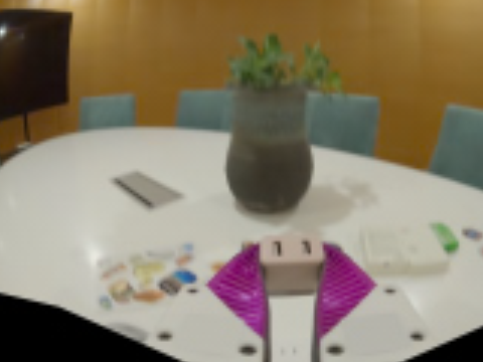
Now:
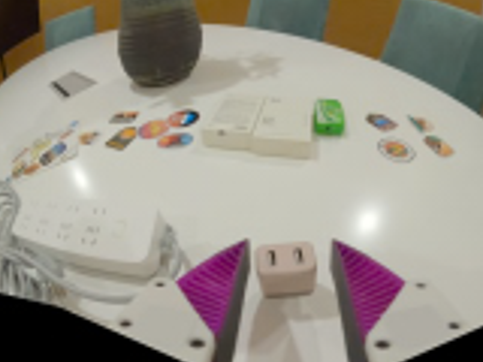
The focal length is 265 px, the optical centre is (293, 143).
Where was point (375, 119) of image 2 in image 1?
[468, 232]
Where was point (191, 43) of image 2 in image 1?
[309, 174]
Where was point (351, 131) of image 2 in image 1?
[459, 246]
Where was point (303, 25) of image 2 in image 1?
[354, 140]
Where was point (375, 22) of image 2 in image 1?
[404, 127]
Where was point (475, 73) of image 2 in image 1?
out of view
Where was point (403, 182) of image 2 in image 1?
out of view
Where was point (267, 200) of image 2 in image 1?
[436, 307]
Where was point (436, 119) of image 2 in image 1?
out of view
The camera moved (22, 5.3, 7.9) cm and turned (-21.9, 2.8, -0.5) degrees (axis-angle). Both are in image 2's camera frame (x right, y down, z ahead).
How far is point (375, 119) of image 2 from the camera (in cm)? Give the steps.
In image 1: (468, 232)
Lens distortion: too large to triangulate
Estimated depth ≈ 44.2 cm
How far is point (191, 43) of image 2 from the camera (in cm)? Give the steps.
In image 1: (309, 174)
Lens distortion: too large to triangulate
Estimated depth ≈ 49.3 cm
